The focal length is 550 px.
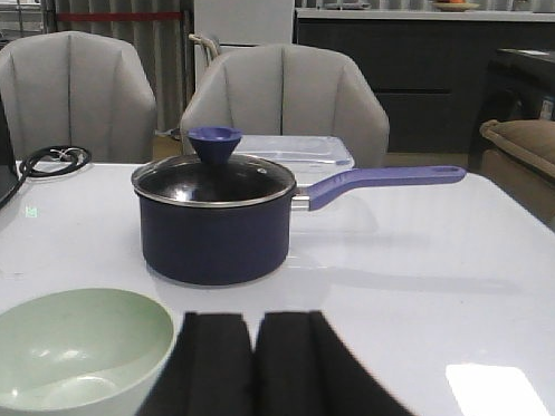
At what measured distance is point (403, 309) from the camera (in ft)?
1.721

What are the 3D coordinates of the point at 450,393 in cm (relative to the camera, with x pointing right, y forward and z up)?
(12.7, 41.8, -13.6)

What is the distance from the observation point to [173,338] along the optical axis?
1.288ft

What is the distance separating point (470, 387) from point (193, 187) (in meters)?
0.297

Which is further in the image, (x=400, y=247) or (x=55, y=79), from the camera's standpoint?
(x=55, y=79)

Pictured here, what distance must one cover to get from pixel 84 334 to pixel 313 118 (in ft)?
3.305

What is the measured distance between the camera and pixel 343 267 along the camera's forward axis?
0.600 m

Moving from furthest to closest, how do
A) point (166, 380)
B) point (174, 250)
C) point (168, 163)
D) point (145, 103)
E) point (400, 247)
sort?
point (145, 103), point (400, 247), point (168, 163), point (174, 250), point (166, 380)

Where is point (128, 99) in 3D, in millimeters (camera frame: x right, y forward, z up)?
(-400, 1460, 292)

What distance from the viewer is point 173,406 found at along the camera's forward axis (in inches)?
3.39

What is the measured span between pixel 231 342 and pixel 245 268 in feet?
1.454

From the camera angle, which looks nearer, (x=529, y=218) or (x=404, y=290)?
(x=404, y=290)

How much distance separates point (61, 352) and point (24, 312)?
0.051 meters

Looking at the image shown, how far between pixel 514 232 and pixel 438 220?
0.296 ft

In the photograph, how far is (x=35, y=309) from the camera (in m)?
0.408

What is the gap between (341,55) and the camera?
4.575ft

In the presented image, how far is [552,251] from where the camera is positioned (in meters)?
0.666

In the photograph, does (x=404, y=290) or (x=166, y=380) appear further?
(x=404, y=290)

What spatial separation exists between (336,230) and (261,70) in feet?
2.535

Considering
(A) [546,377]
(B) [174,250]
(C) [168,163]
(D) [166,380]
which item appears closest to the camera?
(D) [166,380]

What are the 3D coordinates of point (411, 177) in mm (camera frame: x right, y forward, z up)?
(140, 586, 32)

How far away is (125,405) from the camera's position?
0.331 m

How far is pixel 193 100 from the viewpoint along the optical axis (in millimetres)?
1278
